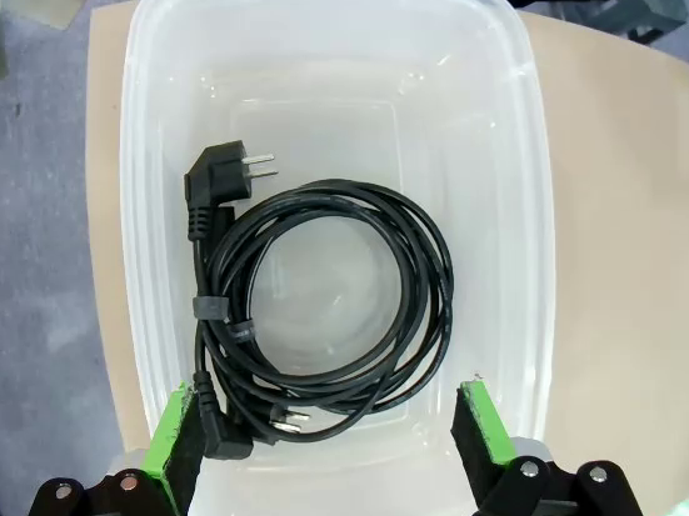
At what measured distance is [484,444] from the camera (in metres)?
0.108

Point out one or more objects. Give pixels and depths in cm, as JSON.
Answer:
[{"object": "bin", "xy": [520, 220], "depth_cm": 23.6}]

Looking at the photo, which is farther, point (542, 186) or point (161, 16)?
point (542, 186)

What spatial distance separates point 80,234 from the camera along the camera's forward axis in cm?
106.5

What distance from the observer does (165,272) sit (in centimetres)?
20.5

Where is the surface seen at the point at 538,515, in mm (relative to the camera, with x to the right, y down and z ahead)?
(47, 61, 90)

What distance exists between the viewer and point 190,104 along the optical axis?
0.272 m

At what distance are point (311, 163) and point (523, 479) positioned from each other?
25.3 cm

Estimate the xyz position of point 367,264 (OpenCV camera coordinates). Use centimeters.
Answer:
(1.6, 0.4, 31.9)

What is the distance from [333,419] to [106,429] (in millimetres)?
1082

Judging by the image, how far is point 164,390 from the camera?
19.1 centimetres

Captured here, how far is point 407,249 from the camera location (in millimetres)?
292

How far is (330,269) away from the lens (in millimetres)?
314

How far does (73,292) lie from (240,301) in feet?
3.390

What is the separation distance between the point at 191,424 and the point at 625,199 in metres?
0.422

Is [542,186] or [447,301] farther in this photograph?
[447,301]

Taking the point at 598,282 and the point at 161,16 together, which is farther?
the point at 598,282

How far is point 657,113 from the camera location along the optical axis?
0.387 meters
